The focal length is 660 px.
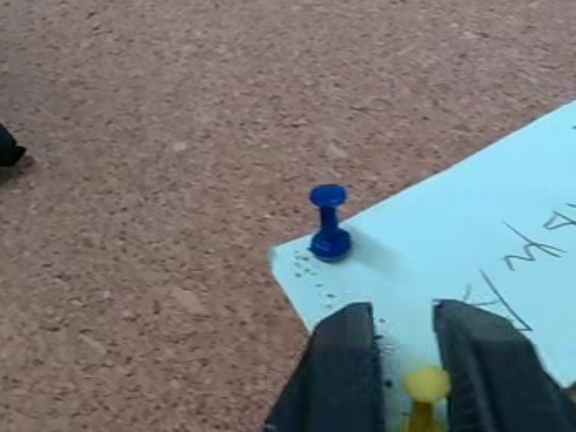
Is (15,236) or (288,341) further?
(15,236)

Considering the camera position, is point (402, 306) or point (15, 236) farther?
point (15, 236)

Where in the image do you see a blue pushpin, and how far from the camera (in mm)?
(329, 223), 117 mm

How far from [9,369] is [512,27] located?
149 millimetres

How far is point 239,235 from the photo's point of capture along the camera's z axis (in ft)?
0.422

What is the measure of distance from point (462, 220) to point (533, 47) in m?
0.073

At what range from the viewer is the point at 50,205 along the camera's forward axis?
5.54 inches

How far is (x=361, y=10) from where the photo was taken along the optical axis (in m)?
0.192

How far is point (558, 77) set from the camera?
16.0 centimetres

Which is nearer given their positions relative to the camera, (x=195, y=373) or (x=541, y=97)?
(x=195, y=373)

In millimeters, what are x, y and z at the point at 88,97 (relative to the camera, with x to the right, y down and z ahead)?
(-49, -29, 170)

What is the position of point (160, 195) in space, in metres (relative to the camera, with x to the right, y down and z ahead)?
(-0.026, -0.004, 0.140)

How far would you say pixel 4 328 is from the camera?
11.7 cm

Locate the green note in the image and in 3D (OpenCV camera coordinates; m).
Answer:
[548,256], at (0.046, 0.007, 0.114)

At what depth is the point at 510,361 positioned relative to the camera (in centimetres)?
7.5

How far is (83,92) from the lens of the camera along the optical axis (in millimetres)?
173

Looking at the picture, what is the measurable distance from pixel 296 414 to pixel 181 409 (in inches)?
1.40

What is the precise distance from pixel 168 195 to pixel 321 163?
0.033 m

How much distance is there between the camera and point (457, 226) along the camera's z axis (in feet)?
0.402

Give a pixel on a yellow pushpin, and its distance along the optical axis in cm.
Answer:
(422, 411), 8.9 cm
